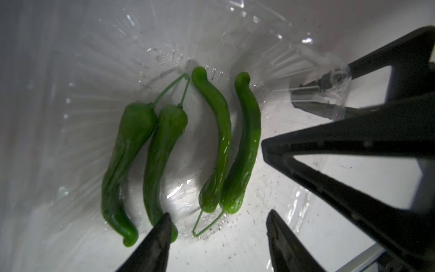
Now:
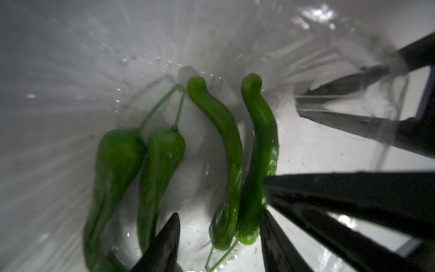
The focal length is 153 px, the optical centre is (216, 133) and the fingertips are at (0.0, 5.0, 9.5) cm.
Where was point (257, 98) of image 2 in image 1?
[246, 89]
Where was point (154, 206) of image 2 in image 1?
[162, 162]
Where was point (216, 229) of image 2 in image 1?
[205, 194]
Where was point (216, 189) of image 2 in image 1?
[208, 163]
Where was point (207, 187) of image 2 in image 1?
[200, 161]
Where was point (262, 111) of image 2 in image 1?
[251, 99]
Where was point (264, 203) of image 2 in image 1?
[249, 174]
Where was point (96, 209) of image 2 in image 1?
[116, 160]
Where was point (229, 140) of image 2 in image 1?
[220, 117]
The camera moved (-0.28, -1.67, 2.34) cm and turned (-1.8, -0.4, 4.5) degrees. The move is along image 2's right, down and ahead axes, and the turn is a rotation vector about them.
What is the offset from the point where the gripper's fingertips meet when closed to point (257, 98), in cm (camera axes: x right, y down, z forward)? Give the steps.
Same point in image 1: (246, 89)
Lens distortion: small, but non-square pixels can throw off triangulation
Depth by eye ~ 8.7 cm
Right of the camera = (x - centre x) * depth / focal length = (257 - 216) * 8.7 / 153 = 2.3 cm
Down from the camera = (y - centre y) * depth / focal length = (98 - 133) * 8.7 / 153 = -2.0 cm
From the fingertips = (right, down, depth) - fingertips = (2.3, -2.0, 8.7) - (0.0, 5.0, 9.5) = (2.3, -7.0, -0.8) cm
Between the fingers? no
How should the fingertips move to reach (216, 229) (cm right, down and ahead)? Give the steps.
Same point in image 1: (205, 194)
Lens distortion: small
Without the rotation = (205, 194) rotated by (1.8, 0.4, -4.5) degrees = (211, 189)
Shift in y = 189 - 229 = -40 px
Pixels from centre = 189 - 133 = 56 px
Depth = (focal length * move down - pixels from centre * move ahead) / shift = (153 * (-1.67) - 56 * 2.34) / (-40) = (-255.51 - 131.04) / (-40) = -386.55 / (-40) = 9.7 cm
Right of the camera ~ 0.0 cm
Down from the camera ~ 5.7 cm
From the fingertips = (right, down, depth) - fingertips = (0.0, 5.7, 9.7) - (0.0, 5.0, 9.5) = (0.0, 0.7, 0.2) cm
Between the fingers? yes
